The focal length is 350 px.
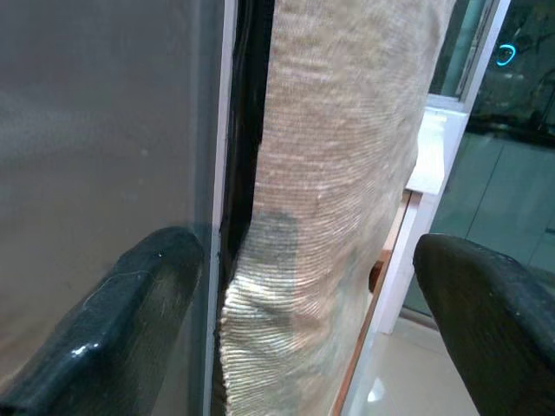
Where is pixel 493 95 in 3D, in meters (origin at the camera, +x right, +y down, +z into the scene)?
(0.640, -0.341, 1.052)

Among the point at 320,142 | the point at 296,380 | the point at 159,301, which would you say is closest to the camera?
the point at 159,301

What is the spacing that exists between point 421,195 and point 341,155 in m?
0.525

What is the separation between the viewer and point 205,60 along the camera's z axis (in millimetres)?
91

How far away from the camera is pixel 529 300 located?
0.062 meters

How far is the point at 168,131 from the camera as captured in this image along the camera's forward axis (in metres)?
0.104

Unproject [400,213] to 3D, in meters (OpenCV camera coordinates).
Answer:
(0.208, 0.009, 0.614)

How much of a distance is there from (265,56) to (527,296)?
0.075 m

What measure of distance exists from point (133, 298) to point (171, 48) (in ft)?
0.220

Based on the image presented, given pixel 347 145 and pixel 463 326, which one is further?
pixel 347 145

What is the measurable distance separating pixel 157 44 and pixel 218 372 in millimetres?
110

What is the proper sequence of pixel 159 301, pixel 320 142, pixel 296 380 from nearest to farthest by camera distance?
pixel 159 301 → pixel 320 142 → pixel 296 380

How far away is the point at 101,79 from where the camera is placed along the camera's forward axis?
0.104 metres

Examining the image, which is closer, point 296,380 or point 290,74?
point 290,74

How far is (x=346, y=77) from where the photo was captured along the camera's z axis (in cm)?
9.8

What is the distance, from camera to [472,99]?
932 millimetres

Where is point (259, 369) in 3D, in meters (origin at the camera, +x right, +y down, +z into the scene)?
(-0.008, 0.061, 0.132)

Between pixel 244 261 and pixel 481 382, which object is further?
pixel 244 261

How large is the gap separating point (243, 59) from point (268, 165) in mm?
27

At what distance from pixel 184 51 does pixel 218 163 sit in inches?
1.22

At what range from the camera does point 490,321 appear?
2.66 inches

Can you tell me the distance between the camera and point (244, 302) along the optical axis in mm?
118

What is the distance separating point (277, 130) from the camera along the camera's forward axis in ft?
0.301
